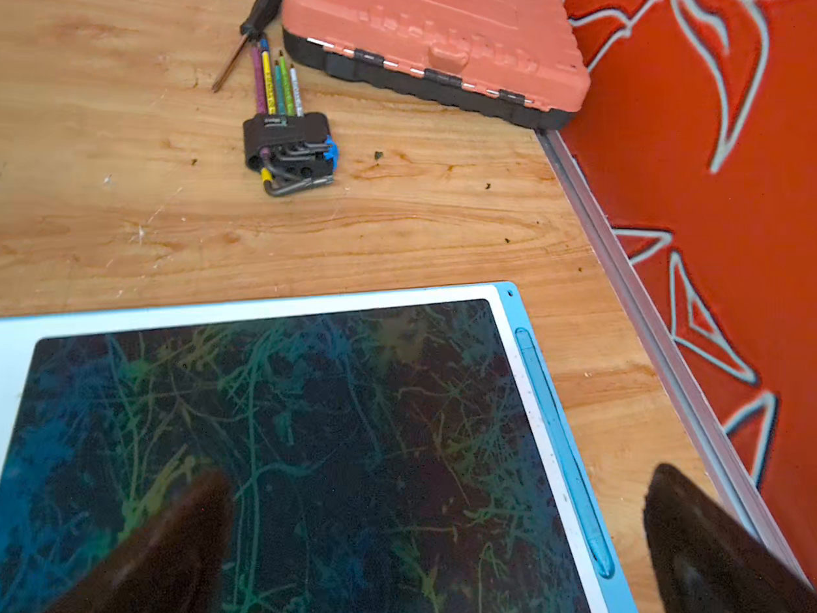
By how much, and which way, is the screwdriver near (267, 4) off to the side of the gripper? Compared with the fingertips, the screwdriver sits off to the side by 15.6 cm to the left.
Shift needed to aim at the orange tool case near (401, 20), excluding any forward motion? The lateral and vertical move bringing the gripper in line with the orange tool case is 3.5 cm to the left and 8.0 cm up.
Teleop check: in the wrist view, should I jog up or down to line up with the screwdriver, and how far? To bring the jaws onto the screwdriver vertically in the wrist view, the gripper should travel 9.2 cm up.
How far ahead along the tool axis is the screwdriver from the TCP? Measured along the approach axis, the fingertips are short of the screwdriver by 36.6 cm.
